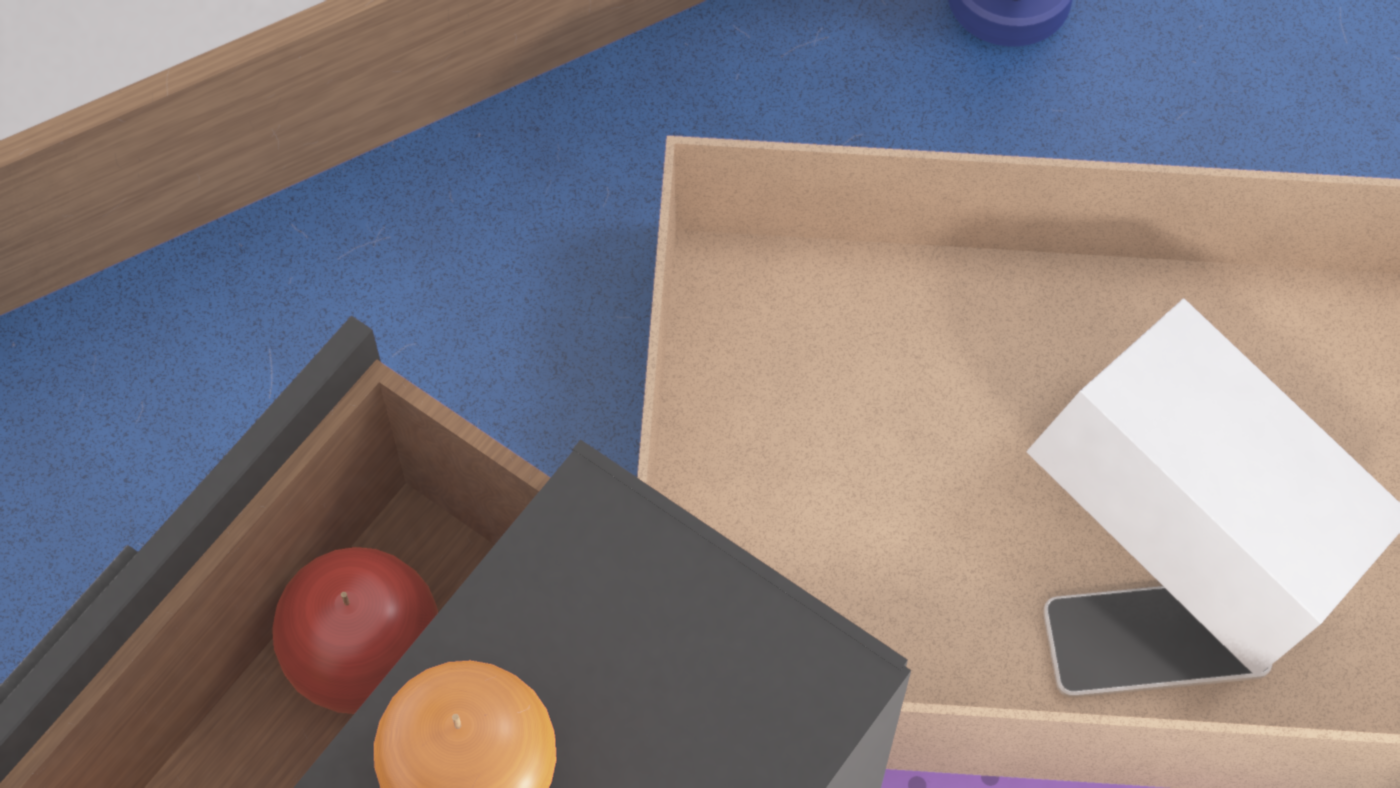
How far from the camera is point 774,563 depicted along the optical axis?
62.42 inches

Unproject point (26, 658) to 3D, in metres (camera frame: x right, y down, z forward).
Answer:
(-0.291, 0.114, 1.009)

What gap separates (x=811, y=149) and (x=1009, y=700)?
394 millimetres

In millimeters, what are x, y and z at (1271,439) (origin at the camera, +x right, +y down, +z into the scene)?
(371, 30, 1519)

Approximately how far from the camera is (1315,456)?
152.5 centimetres

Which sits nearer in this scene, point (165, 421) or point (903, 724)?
point (903, 724)

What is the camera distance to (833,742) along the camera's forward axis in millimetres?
920

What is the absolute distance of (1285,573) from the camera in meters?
1.458

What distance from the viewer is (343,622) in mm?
1020

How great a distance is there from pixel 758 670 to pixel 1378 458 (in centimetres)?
82.5

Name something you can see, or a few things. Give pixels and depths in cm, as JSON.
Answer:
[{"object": "phone", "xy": [1133, 644], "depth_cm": 155.2}]

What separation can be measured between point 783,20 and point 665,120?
0.127 meters

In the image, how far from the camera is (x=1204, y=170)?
5.210 feet

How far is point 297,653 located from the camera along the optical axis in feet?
3.365

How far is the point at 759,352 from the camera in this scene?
1656 millimetres

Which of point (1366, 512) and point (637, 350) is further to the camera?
point (637, 350)

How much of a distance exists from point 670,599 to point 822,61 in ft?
2.935

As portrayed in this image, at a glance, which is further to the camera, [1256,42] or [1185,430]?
[1256,42]
